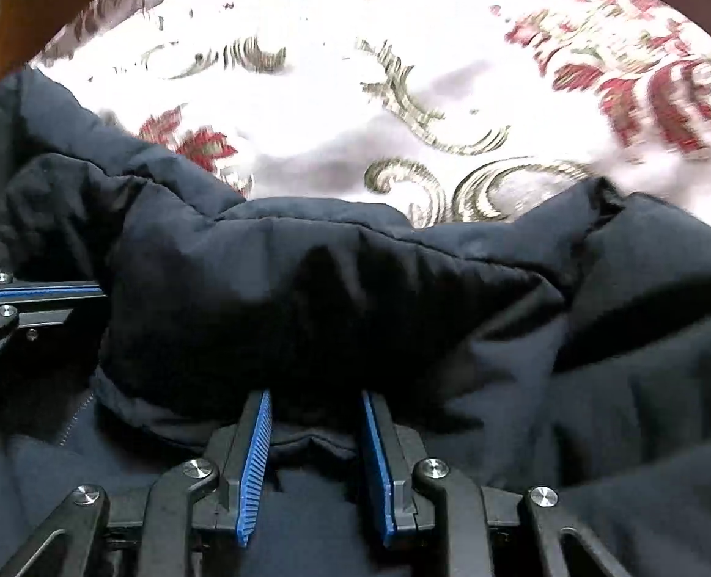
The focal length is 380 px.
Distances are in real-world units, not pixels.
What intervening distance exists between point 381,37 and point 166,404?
0.612 ft

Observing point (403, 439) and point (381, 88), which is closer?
point (403, 439)

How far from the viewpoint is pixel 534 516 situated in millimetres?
57

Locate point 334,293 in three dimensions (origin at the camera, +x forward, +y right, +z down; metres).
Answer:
(0.096, -0.005, 0.001)

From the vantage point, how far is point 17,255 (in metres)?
0.103

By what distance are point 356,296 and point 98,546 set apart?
83 millimetres

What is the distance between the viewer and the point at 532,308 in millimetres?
98

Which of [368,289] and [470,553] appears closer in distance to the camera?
[470,553]

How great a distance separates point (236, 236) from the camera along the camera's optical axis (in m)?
0.094

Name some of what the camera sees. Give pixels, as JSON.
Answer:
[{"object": "jacket", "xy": [614, 378]}]

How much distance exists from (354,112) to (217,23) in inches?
5.39

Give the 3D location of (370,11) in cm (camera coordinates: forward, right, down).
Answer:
(16.5, 1.3, -15.3)

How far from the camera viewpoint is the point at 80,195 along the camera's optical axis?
10.6 cm

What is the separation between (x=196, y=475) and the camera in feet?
0.205

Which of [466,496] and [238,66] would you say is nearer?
[466,496]

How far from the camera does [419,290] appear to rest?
0.310ft

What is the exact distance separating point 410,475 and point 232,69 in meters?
0.193

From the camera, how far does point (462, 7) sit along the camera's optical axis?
155 millimetres
